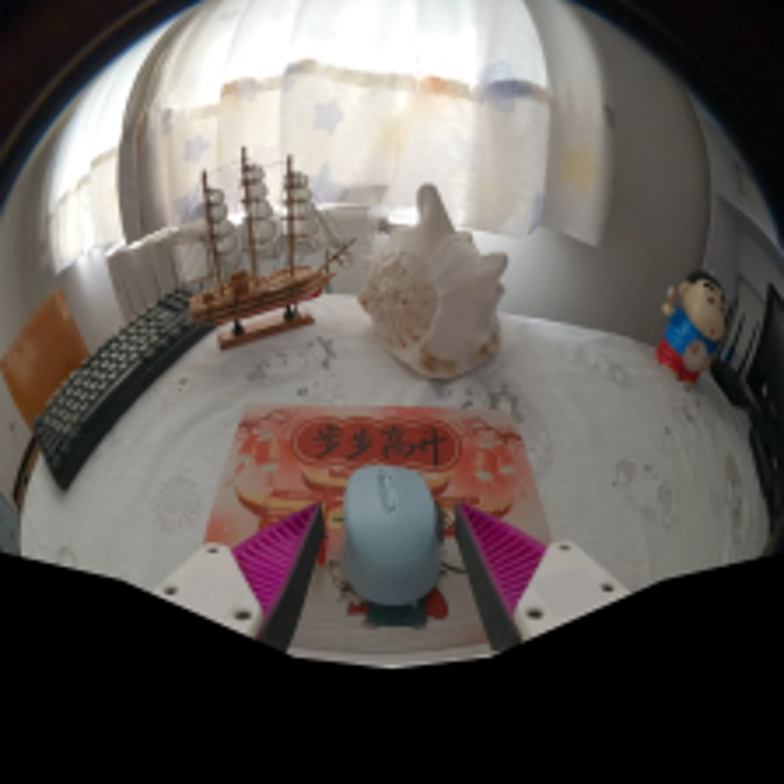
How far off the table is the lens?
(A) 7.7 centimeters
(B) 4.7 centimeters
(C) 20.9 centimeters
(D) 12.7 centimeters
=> C
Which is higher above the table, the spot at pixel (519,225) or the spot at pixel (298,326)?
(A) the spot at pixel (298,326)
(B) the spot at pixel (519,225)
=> B
